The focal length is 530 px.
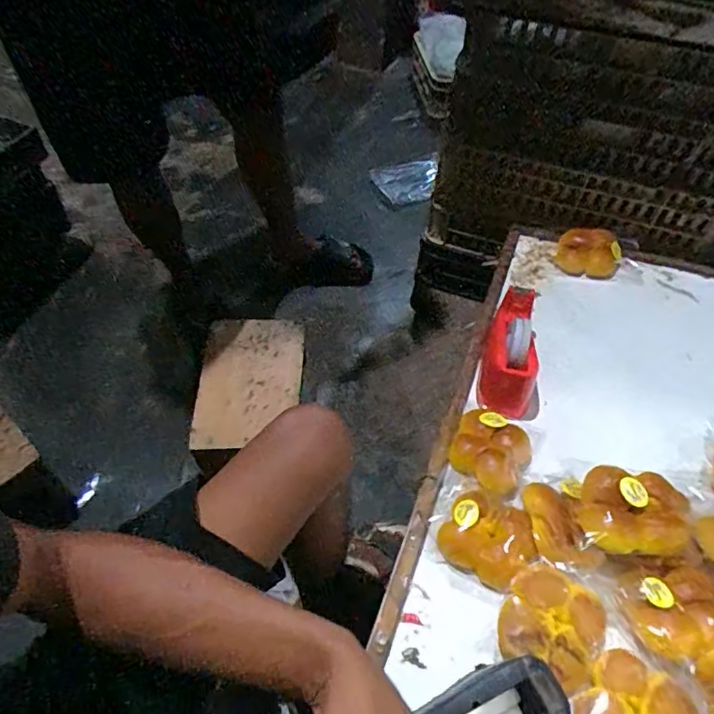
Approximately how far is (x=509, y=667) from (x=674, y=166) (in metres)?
0.83

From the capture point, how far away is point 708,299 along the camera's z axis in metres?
0.95

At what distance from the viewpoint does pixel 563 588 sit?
59.8cm

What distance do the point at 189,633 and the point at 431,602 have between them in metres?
0.34

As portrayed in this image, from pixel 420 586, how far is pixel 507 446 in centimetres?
22.4

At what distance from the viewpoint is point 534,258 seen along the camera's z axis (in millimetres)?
1024

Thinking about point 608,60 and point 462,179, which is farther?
point 462,179

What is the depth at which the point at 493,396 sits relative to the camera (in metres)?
0.78

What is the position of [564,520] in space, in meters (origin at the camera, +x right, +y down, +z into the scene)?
(0.255, 0.202, 0.651)

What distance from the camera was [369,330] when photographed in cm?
118.8

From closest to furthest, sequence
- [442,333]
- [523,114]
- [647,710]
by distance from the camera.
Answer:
[647,710]
[523,114]
[442,333]

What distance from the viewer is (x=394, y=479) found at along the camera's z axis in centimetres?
102.3

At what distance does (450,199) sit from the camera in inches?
43.92

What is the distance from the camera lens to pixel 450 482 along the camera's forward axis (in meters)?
0.71

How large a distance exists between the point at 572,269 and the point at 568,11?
42.1cm

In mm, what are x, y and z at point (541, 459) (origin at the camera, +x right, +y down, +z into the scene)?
(256, 143, 736)

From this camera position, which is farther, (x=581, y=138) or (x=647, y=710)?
(x=581, y=138)

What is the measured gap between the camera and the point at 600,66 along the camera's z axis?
2.689 feet

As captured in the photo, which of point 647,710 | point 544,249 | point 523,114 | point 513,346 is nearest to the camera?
point 647,710

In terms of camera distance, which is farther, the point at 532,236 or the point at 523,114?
the point at 532,236

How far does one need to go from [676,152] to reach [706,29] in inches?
7.09

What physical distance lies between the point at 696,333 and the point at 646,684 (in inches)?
23.53

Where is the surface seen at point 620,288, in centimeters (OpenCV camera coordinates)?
(48.3, -12.5, 97.2)
